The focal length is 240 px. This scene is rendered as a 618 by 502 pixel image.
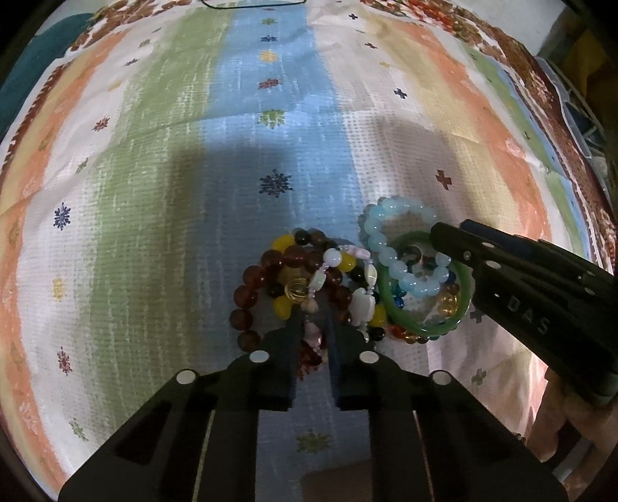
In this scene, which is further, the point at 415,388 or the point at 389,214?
the point at 389,214

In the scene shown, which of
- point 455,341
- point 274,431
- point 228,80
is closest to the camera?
point 274,431

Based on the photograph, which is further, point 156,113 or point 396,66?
point 396,66

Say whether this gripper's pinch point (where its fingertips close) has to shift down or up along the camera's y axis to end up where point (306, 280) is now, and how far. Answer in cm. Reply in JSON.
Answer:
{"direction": "up", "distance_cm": 2.0}

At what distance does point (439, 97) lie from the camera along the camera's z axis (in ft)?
0.695

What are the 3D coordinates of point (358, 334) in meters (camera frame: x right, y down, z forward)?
(0.019, 0.033, 0.094)

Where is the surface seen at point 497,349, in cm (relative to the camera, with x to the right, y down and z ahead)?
(15.9, 8.1, 14.7)

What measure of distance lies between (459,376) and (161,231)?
9.38 inches

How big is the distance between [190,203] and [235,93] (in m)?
0.113

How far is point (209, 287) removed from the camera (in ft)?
0.427

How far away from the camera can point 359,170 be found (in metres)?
0.162

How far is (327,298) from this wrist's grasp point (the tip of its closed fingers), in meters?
0.014

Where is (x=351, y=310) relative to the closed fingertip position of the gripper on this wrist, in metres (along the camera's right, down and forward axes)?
(0.023, -0.002, 0.005)

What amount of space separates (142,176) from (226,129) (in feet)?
0.242

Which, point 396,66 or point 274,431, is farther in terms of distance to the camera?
point 396,66

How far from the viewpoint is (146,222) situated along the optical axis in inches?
5.12

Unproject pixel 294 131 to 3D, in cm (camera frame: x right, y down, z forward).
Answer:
(-1.4, -9.4, 16.3)

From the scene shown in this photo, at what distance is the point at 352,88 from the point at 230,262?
19.2 cm

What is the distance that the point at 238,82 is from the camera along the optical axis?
17.1 cm

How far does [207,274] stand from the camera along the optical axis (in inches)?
5.19

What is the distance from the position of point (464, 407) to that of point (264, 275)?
0.376 ft

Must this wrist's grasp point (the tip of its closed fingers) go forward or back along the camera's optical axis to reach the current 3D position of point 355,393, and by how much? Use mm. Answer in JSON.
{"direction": "back", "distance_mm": 66}

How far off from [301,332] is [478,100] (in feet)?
1.344

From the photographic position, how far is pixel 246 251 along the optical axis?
14.0cm

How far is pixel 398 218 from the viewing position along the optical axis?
15.8cm

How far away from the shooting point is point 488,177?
0.619 ft

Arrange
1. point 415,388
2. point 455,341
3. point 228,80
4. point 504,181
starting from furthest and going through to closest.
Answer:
1. point 504,181
2. point 228,80
3. point 455,341
4. point 415,388
